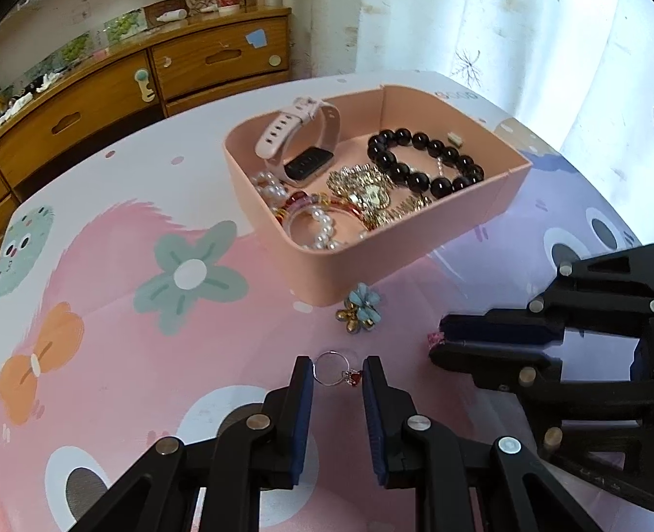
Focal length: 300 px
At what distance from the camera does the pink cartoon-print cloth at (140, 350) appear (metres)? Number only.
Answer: 0.137
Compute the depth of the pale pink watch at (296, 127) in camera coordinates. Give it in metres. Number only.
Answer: 0.167
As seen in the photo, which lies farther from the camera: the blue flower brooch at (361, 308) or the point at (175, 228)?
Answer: point at (175, 228)
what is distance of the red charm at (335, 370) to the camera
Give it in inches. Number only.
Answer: 5.4
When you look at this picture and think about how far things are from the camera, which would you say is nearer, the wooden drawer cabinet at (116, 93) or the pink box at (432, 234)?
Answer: pink box
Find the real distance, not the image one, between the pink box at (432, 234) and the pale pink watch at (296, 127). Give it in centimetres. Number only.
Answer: 10.2
